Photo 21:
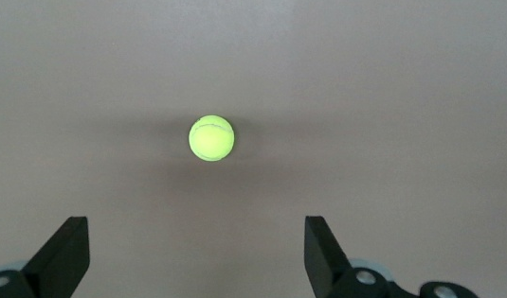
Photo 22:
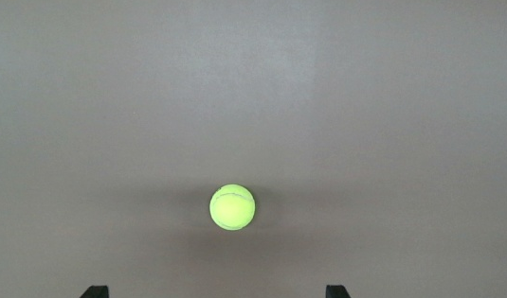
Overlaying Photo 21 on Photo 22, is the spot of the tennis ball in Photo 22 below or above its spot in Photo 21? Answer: Below
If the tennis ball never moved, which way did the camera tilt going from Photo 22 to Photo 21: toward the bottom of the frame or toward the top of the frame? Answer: Toward the bottom of the frame
